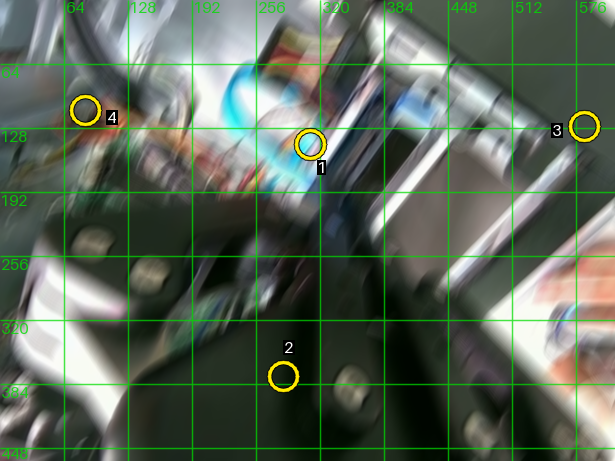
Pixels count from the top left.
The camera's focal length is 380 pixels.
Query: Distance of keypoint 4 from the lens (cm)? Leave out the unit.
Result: 29
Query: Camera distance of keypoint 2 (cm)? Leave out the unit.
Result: 7
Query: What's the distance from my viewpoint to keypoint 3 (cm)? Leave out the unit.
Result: 14
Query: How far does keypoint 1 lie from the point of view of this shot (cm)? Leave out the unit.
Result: 24
